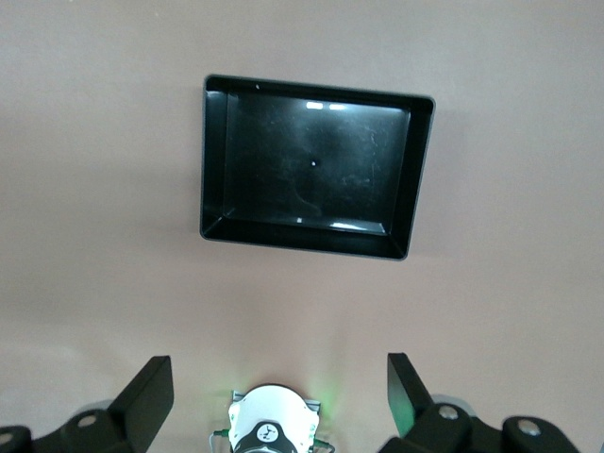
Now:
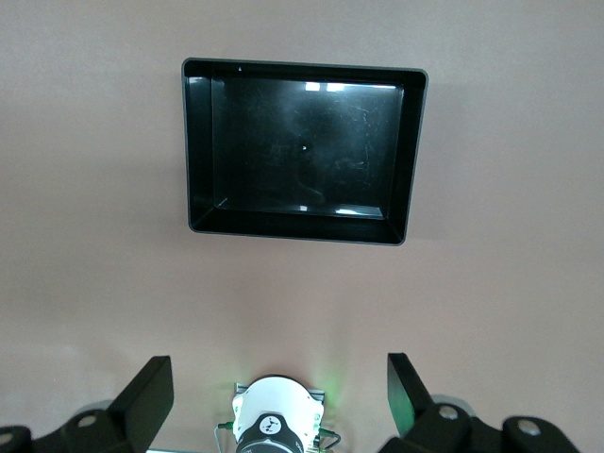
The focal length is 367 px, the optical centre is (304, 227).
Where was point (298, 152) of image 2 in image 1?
[307, 167]
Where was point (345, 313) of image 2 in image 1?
[345, 325]
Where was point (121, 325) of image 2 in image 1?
[122, 328]
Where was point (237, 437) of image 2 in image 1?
[233, 444]
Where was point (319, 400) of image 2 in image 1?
[315, 411]
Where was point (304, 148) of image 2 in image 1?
[313, 164]
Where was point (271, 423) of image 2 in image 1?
[268, 431]
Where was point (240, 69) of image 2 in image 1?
[257, 87]
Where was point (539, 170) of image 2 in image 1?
[534, 195]
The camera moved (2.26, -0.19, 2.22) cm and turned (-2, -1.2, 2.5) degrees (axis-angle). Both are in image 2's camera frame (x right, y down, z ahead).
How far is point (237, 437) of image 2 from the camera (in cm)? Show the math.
In image 1: (233, 444)
Lens distortion: small
Corrected for the turn = (233, 444) rotated by (2, 1.2, -2.5) degrees = (251, 429)
Parallax in x = 251 - 237 = 14 px
Pixels from centre = 251 - 304 = -53 px
Depth = (focal length * move right - pixels from centre * move ahead) / parallax = (367 * 2.26 - (-53) * 2.22) / 14 = (829.42 - (-117.66)) / 14 = 947.08 / 14 = 67.6 cm
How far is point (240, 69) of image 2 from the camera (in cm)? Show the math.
In image 1: (257, 87)
Lens distortion: small
Corrected for the turn = (257, 87) rotated by (2, 1.2, -2.5) degrees = (258, 75)
Parallax in x = 258 - 240 = 18 px
Pixels from centre = 258 - 304 = -46 px
Depth = (focal length * move right - pixels from centre * move ahead) / parallax = (367 * 2.26 - (-46) * 2.22) / 18 = (829.42 - (-102.12)) / 18 = 931.54 / 18 = 51.8 cm
